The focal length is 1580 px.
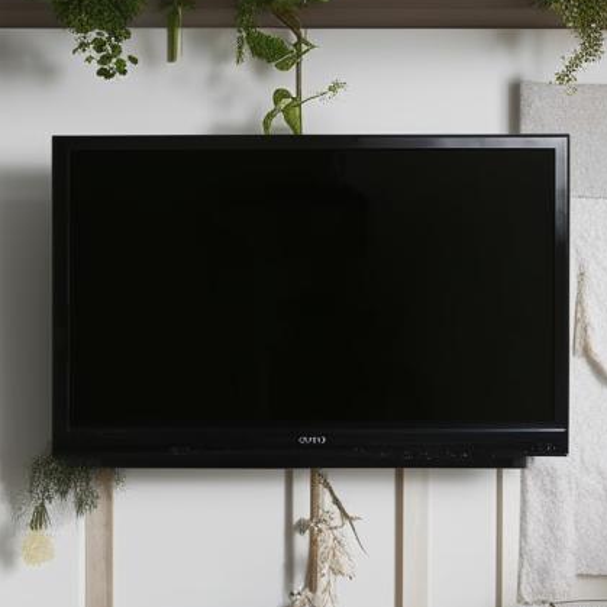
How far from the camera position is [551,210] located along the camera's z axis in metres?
2.90

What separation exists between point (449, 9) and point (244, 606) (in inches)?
46.9

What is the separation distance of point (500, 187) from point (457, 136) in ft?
0.41

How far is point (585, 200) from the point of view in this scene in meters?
3.06

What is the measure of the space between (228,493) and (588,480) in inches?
27.2

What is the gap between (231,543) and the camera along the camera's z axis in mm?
3039

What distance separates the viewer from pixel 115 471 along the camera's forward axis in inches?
119

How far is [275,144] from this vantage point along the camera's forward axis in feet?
9.38

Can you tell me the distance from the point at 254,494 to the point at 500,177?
76cm

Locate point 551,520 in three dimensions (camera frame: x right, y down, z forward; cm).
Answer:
(47, 42, 307)

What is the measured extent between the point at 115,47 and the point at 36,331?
1.91ft

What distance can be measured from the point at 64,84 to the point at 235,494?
850 mm

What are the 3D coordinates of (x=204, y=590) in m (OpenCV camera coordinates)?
(-0.19, 0.55, 3.04)

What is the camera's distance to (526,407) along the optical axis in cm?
291

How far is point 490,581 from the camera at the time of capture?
308cm

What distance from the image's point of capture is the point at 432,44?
3048 millimetres

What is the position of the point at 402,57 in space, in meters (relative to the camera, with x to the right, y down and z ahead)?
(0.19, -0.47, 3.04)

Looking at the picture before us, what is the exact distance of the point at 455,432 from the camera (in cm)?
290
